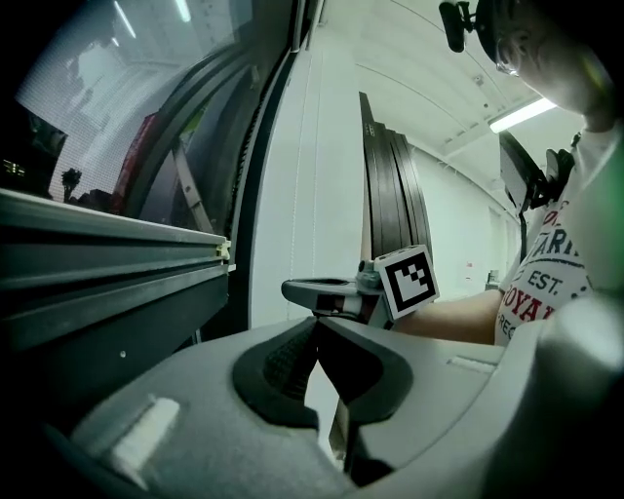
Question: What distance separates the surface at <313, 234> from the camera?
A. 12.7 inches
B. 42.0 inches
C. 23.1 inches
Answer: A

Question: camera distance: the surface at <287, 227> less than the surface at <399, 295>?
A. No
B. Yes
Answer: A

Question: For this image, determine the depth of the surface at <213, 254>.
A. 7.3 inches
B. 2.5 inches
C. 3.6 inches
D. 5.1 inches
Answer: A

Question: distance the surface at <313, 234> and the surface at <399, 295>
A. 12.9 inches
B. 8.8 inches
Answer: B

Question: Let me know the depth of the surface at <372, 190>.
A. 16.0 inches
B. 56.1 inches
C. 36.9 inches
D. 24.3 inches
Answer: A

